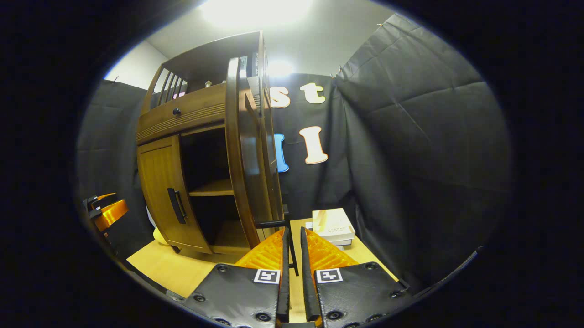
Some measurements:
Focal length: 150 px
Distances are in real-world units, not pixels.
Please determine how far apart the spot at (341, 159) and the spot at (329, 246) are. 112.1 cm.
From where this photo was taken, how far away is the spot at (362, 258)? 43.0 cm.
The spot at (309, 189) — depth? 115.5 cm.
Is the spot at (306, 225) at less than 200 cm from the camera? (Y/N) Y.
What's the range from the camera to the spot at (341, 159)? 114.6 cm.
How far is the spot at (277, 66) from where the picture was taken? 123.1 cm.
